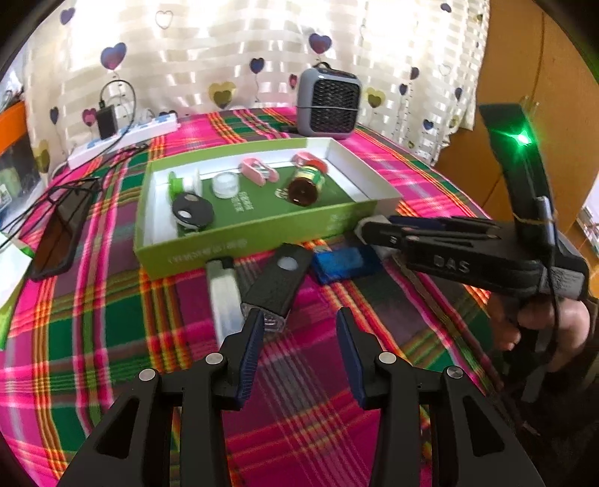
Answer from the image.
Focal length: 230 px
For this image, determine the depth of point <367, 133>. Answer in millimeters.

459

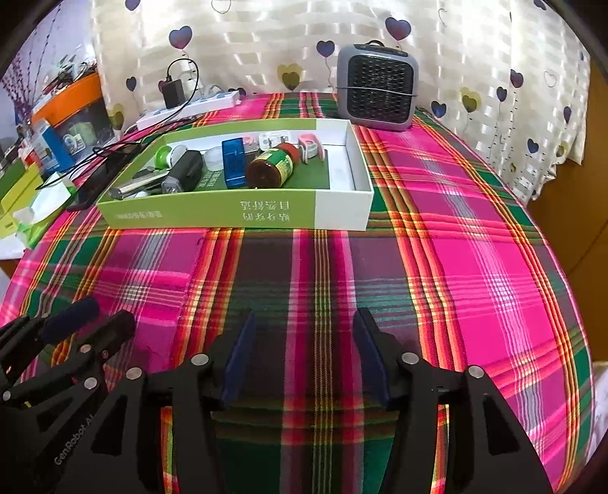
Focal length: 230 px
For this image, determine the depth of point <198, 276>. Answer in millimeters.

145

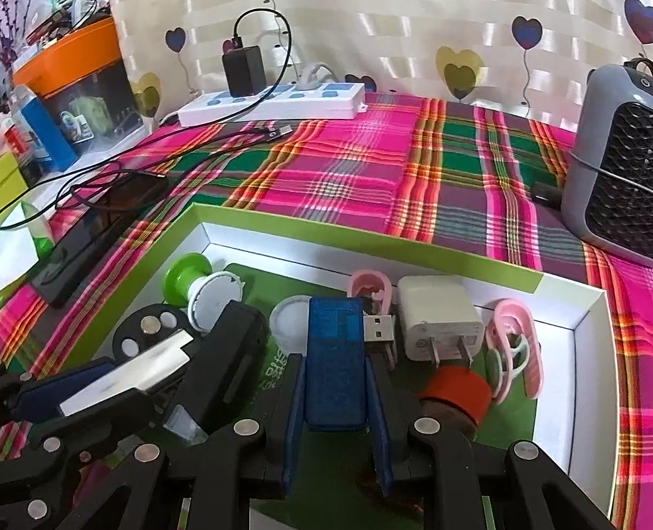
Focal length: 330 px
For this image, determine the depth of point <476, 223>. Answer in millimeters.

204

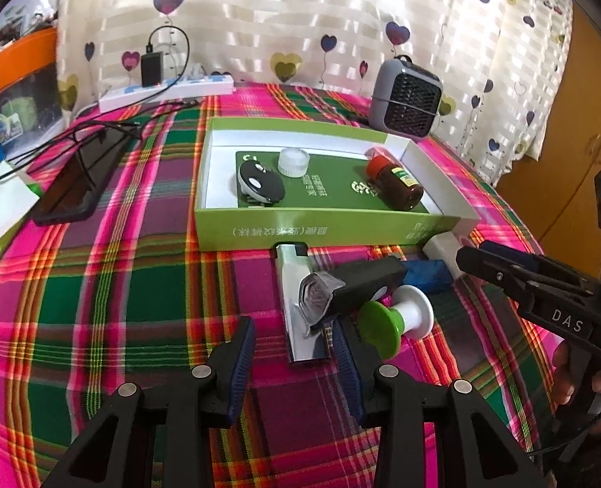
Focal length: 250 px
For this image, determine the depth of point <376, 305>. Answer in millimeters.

120

